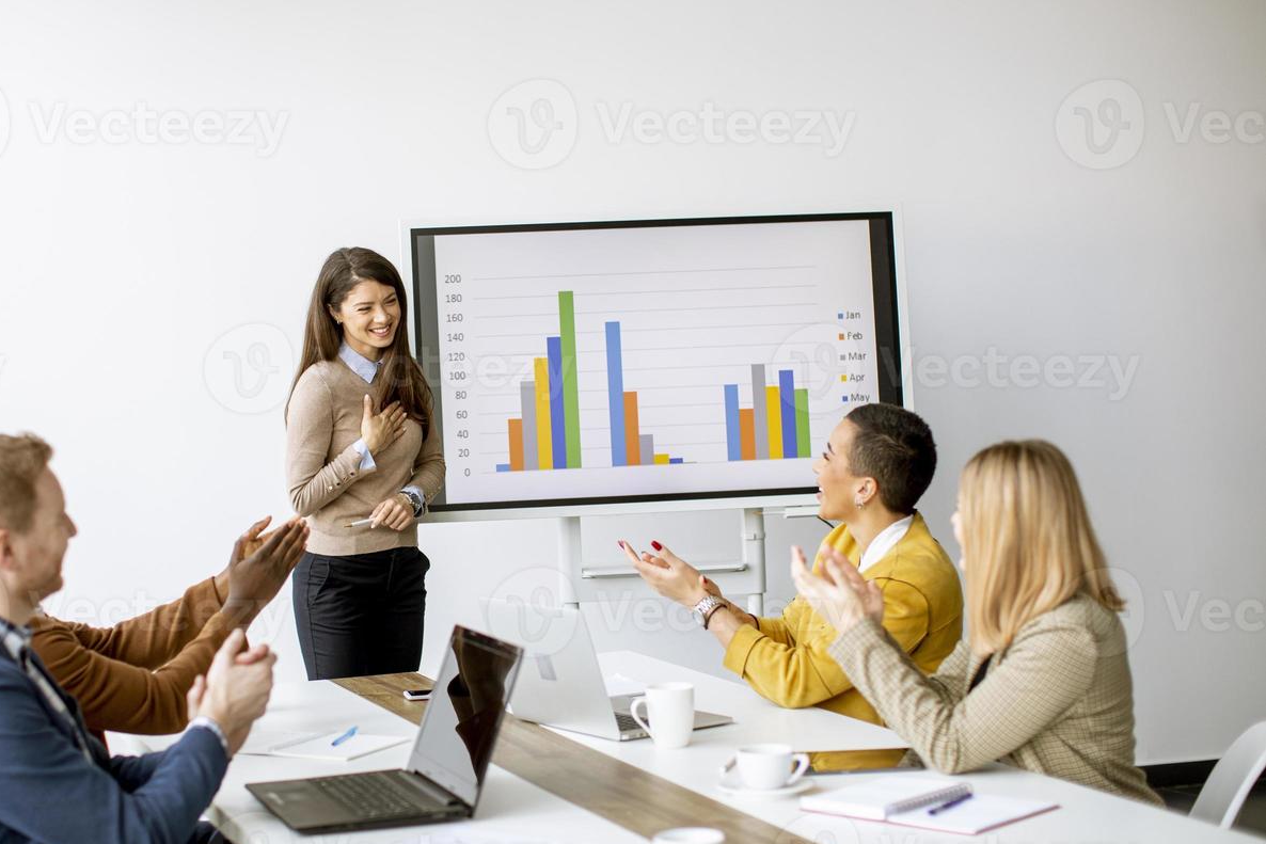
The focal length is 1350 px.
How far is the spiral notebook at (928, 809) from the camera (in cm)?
168.2
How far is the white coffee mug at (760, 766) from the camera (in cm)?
177.8
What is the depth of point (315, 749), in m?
2.150
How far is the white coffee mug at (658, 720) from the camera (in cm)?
205.7
